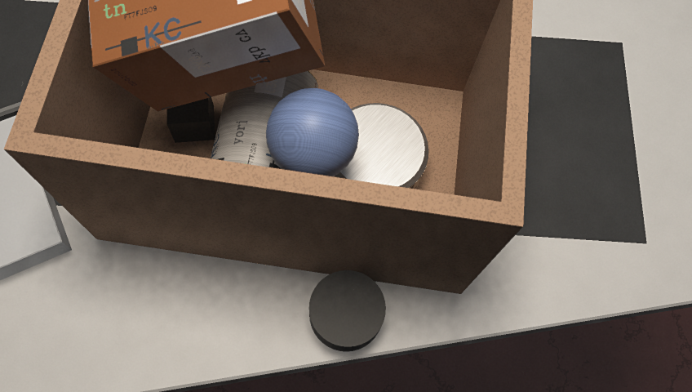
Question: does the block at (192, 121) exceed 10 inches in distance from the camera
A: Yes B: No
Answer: A

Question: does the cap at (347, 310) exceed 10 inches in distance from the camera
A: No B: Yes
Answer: B

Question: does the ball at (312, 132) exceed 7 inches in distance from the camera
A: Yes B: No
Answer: A

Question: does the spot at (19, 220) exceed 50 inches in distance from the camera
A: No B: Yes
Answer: A

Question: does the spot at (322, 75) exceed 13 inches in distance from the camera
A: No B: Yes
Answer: B

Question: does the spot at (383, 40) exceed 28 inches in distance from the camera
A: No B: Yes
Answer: A

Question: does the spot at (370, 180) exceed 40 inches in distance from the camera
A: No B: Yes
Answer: A

